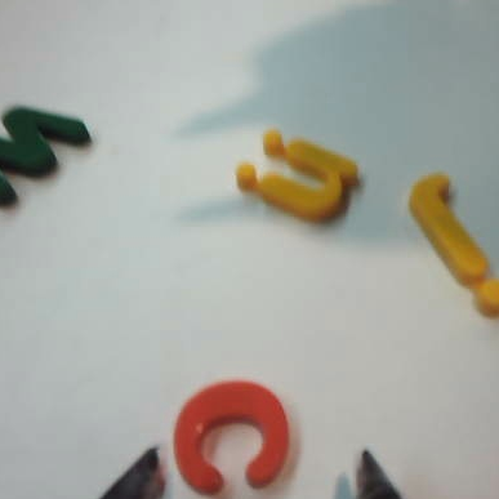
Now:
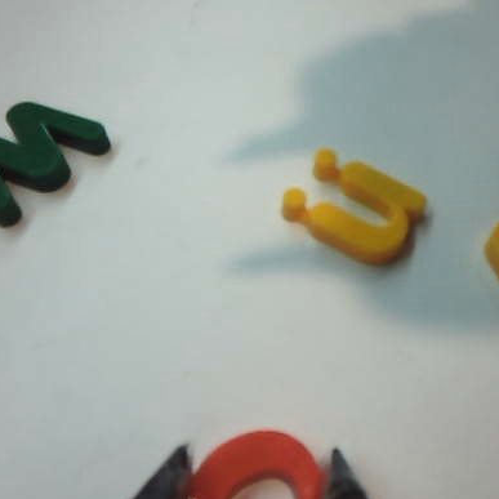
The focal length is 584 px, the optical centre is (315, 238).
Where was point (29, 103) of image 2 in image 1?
[20, 106]
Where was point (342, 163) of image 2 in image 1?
[286, 141]
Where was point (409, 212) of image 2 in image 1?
[343, 176]
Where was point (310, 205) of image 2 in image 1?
[259, 176]
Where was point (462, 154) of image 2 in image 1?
[389, 128]
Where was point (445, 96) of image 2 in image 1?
[375, 82]
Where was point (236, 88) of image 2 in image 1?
[196, 85]
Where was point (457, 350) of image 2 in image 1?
[383, 284]
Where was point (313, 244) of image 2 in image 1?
[263, 208]
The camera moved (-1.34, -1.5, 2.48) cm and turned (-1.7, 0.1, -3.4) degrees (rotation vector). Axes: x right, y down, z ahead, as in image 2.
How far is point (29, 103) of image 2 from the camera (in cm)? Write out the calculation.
Match in image 1: (20, 106)
Lens distortion: small
Corrected for the turn = (20, 106) rotated by (1.7, -0.1, 3.4) degrees = (25, 70)
Shift in y = 70 - 103 = -33 px
Pixels from centre = 70 - 238 = -168 px
Depth = (focal length * move down - pixels from centre * move ahead) / shift = (584 * (-1.5) - (-168) * 2.48) / (-33) = (-876 - (-416.64)) / (-33) = -459.36 / (-33) = 13.9 cm
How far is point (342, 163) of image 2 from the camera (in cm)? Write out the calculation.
Match in image 1: (286, 141)
Lens distortion: small
Corrected for the turn = (286, 141) rotated by (1.7, -0.1, 3.4) degrees = (291, 122)
Shift in x = 291 - 342 = -51 px
Pixels from centre = 291 - 315 = -24 px
Depth = (focal length * move right - pixels from centre * move ahead) / shift = (584 * (-1.34) - (-24) * 2.48) / (-51) = (-782.56 - (-59.52)) / (-51) = -723.04 / (-51) = 14.2 cm
